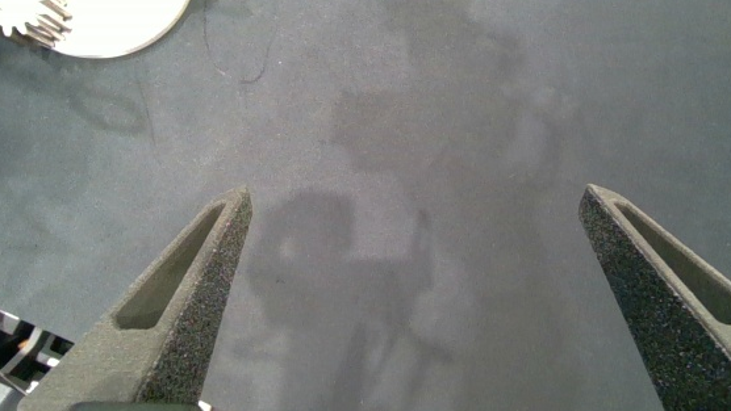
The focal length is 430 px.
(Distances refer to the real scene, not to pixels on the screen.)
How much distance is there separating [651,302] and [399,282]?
231 millimetres

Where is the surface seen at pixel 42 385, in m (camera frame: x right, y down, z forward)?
(-0.051, 0.028, 0.067)

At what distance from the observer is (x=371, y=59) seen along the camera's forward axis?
30.7cm

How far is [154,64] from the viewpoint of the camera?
0.293m

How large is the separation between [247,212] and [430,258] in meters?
0.211

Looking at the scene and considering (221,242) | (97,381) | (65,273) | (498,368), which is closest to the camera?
(97,381)

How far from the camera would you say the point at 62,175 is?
290mm

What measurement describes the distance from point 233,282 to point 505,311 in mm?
204

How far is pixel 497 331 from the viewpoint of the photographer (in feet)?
1.060

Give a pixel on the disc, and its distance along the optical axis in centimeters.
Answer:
(121,15), 28.3 centimeters

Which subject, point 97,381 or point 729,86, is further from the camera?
point 729,86

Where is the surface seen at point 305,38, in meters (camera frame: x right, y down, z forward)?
(-0.042, -0.116, 0.302)

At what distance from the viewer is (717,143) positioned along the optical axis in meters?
0.334

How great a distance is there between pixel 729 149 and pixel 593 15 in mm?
156

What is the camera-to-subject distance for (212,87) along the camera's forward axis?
0.297m

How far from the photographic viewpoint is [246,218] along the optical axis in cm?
12.4

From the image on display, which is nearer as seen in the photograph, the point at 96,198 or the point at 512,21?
the point at 96,198

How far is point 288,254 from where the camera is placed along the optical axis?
30.6 cm
